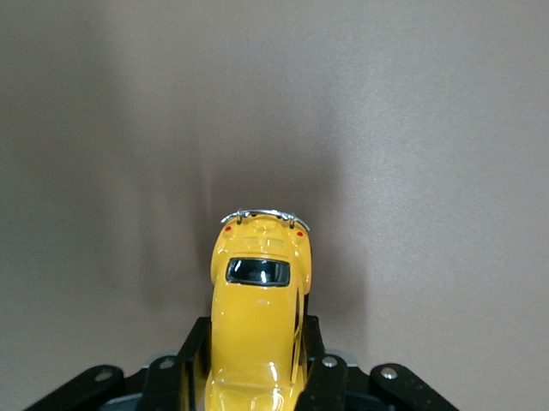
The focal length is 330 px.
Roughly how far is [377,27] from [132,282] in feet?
0.575

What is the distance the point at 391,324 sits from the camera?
16.7 centimetres

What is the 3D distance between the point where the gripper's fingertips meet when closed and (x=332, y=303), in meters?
0.041

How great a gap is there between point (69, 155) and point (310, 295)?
14.5 centimetres

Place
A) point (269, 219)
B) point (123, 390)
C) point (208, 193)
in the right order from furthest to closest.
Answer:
point (208, 193), point (269, 219), point (123, 390)

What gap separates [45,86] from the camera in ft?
0.553

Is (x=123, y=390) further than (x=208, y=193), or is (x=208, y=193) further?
(x=208, y=193)

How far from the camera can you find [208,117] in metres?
0.162

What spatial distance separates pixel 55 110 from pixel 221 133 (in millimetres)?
89

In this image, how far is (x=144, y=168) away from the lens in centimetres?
16.9

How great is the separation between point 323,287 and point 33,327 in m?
0.165

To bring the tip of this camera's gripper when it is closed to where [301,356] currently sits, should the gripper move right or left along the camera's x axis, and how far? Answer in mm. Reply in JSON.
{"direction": "right", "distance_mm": 21}

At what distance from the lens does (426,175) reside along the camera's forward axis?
15.6 centimetres

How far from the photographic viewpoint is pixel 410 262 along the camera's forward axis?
162 mm

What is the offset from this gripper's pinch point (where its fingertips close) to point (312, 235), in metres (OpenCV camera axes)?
(0.028, -0.049, 0.000)

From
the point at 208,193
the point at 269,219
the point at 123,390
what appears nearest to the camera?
the point at 123,390

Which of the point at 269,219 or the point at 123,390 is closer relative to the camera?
the point at 123,390

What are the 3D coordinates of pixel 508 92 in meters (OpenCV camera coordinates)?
(0.103, -0.052, 0.147)

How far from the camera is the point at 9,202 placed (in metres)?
0.179

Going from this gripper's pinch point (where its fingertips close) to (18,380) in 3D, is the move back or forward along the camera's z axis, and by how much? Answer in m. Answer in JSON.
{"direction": "forward", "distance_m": 0.028}

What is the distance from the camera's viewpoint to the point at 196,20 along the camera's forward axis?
15.7cm

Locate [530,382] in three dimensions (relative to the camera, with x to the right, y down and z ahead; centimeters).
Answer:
(12.5, 8.6, 16.3)

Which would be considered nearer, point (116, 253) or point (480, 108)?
point (480, 108)

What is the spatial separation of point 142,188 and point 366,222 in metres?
0.114

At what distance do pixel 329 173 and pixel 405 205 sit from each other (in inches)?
1.54

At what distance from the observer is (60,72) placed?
16.7cm

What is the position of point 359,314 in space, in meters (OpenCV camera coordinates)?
(0.042, 0.053, 0.168)
